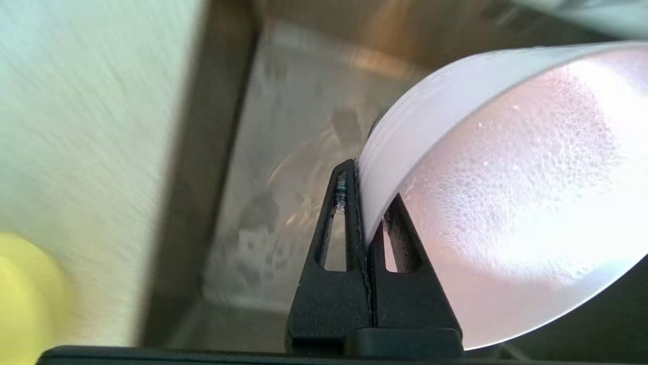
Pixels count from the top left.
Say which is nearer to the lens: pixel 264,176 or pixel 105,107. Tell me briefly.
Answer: I'd say pixel 105,107.
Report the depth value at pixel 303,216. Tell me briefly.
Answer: 438 millimetres from the camera.
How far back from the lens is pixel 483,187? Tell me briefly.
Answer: It's 161 millimetres away.
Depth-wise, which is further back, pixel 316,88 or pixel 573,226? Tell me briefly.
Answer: Pixel 316,88 is more distant.
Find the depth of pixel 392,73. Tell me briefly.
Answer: It's 424 millimetres away.
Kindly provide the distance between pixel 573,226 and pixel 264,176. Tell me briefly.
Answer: My estimate is 327 millimetres.
